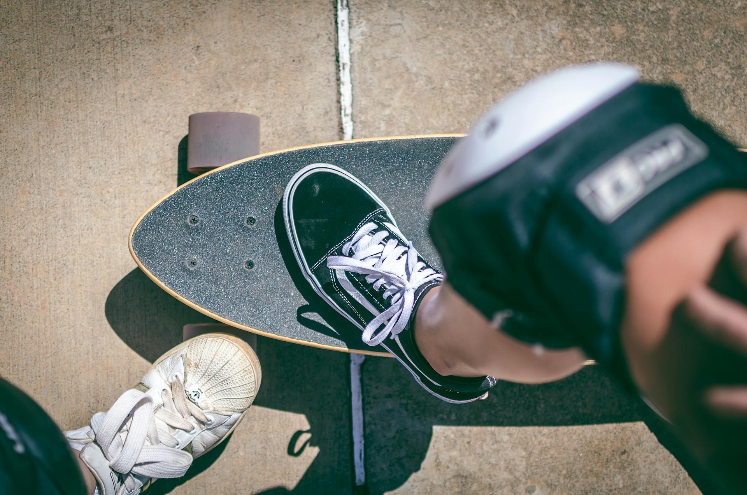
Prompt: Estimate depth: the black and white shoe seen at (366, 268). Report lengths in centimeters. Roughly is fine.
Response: 47 centimeters

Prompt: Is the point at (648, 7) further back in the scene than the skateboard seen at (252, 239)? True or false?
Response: True

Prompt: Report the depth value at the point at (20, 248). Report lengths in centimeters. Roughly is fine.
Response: 54 centimeters

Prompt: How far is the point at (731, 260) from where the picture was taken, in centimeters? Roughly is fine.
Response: 22 centimeters

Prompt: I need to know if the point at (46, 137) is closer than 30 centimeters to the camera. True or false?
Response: False

